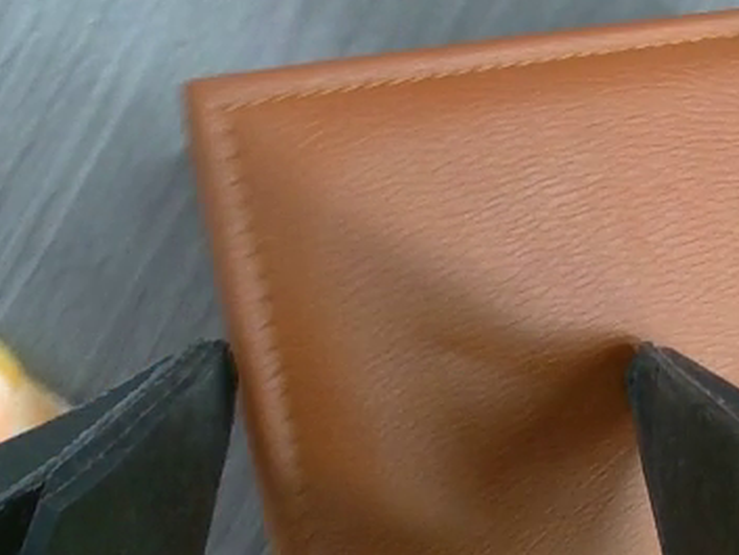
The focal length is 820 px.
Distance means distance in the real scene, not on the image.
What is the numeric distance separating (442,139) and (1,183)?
0.122 metres

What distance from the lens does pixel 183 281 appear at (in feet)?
0.715

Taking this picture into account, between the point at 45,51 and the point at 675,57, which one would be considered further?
the point at 45,51

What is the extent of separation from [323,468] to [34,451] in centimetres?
5.6

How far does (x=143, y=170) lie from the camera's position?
21.5cm

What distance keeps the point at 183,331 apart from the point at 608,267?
0.117m

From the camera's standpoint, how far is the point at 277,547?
0.143 m

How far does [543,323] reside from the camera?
0.146m

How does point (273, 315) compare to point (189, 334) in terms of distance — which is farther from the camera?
point (189, 334)

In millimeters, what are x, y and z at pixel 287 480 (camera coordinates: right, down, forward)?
(-13, 34, 140)

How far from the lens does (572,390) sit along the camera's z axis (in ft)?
0.483

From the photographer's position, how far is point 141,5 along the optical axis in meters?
0.214

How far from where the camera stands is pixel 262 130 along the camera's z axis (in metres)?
0.137

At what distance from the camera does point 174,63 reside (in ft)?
0.710

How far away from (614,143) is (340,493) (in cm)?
7.9

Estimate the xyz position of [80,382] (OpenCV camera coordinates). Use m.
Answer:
(-0.072, 0.026, 0.213)

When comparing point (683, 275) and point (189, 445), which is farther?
point (683, 275)

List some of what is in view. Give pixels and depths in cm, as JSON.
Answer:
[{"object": "brown lid", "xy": [616, 212], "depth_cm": 14.7}]
